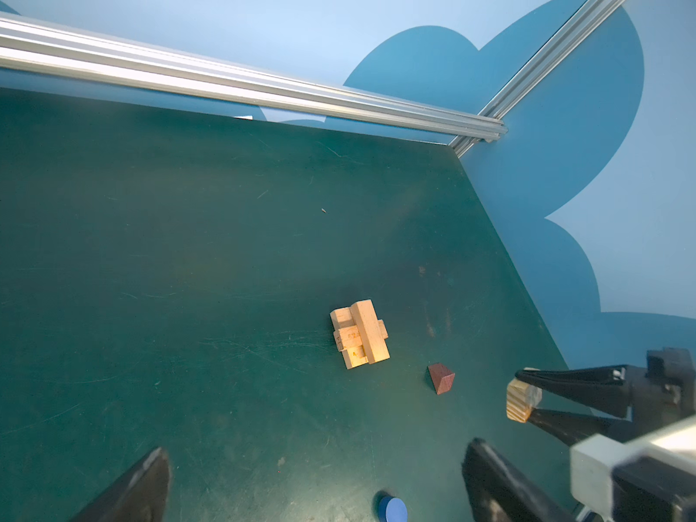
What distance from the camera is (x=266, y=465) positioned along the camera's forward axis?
0.279 m

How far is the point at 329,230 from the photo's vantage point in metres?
0.462

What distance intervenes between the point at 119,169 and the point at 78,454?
0.281m

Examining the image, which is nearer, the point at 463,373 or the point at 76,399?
the point at 76,399

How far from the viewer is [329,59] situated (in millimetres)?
479

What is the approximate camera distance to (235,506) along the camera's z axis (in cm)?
25.0

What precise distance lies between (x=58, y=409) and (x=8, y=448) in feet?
0.120

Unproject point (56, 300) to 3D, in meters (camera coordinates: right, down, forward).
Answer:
(-0.274, 0.033, 0.243)

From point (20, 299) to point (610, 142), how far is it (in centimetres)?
88.9

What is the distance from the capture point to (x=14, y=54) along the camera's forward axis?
255 mm

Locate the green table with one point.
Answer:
(131, 271)

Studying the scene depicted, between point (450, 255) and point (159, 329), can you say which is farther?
point (450, 255)

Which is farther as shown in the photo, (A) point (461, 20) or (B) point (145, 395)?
(A) point (461, 20)

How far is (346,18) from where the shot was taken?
44.2cm

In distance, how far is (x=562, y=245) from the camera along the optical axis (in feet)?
2.231

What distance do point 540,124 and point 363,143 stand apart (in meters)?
0.390

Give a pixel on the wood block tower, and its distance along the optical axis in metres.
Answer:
[358, 334], 0.374 metres

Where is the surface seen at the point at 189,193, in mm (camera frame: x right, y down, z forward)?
(-204, -79, 361)

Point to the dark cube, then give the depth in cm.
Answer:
(440,377), 43.4 cm

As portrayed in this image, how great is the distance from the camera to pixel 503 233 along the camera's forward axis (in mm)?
768
